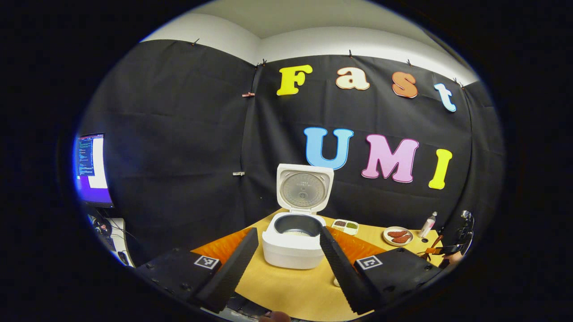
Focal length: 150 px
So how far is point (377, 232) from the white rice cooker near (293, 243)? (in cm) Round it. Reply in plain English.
The straight-line distance between point (377, 232) and the white rice cooker near (293, 243) is 61 centimetres.
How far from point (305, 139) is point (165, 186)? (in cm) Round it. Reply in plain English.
The distance of point (165, 186) from point (305, 139) is about 98 centimetres.
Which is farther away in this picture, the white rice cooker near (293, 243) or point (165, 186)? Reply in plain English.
Between the white rice cooker near (293, 243) and point (165, 186), the object deeper in the scene is point (165, 186).
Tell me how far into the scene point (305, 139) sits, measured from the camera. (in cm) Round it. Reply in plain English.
From the viewpoint of this photo, point (305, 139) is 94 centimetres away.
